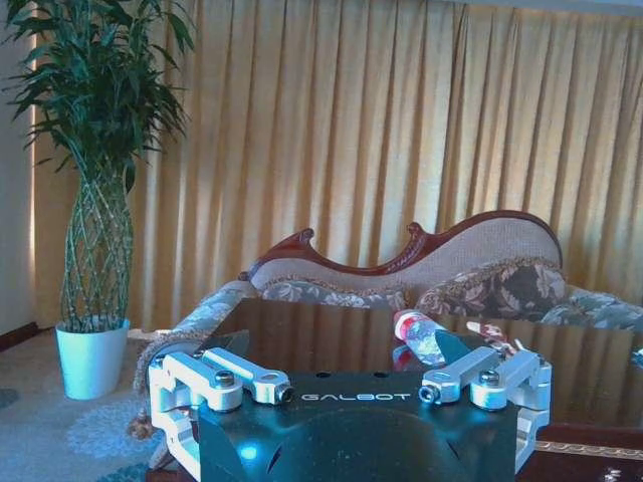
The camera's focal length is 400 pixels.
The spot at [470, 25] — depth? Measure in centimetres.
About 249.0cm from the camera.
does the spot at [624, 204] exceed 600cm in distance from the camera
no
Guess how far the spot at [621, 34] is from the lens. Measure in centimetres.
Its depth is about 250.5cm.
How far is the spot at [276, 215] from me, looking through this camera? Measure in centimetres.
Approximately 259.0cm.
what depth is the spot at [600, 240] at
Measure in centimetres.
The camera is 261.6cm from the spot at [600, 240].
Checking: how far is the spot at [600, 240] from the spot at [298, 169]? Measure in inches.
Around 81.2in, point to point.
